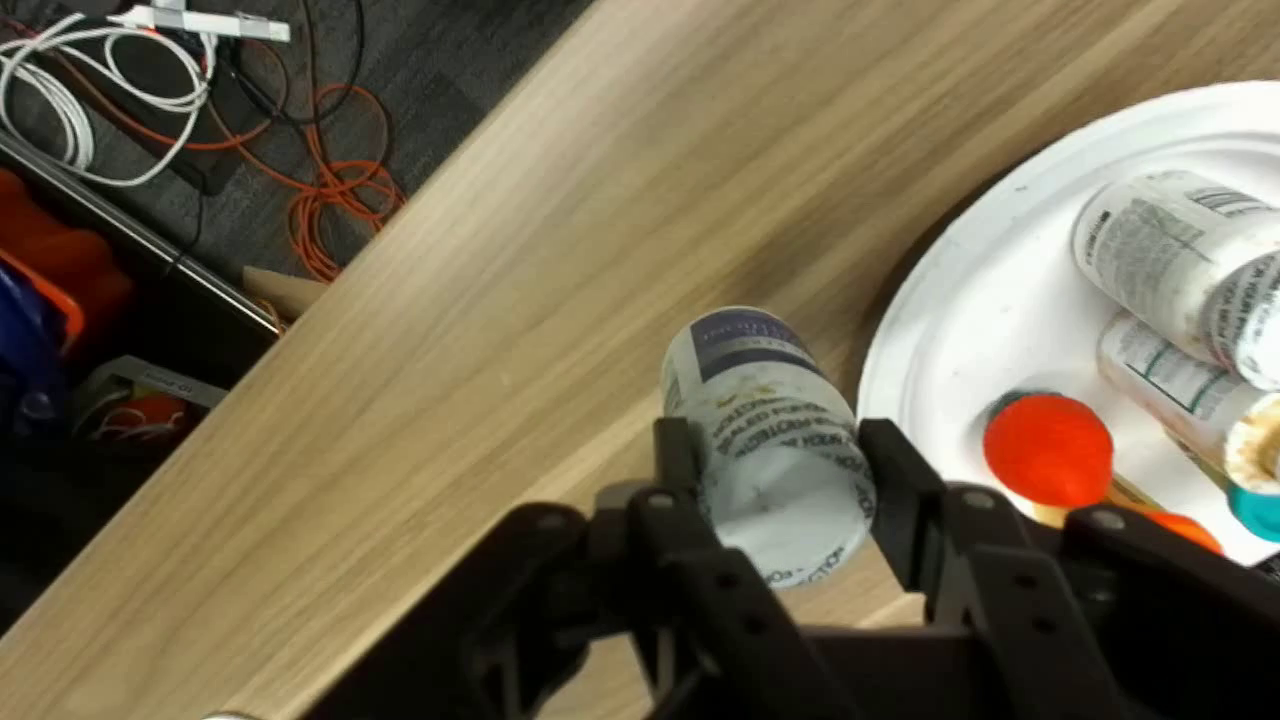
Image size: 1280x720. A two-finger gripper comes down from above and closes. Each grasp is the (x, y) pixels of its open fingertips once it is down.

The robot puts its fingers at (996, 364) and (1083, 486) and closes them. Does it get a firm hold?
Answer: Yes

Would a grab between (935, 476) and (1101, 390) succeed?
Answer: No

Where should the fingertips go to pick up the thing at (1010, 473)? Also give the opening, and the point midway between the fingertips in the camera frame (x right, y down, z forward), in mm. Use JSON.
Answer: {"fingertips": [[976, 365], [1025, 508]], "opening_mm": 74, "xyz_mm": [142, 30, 292]}

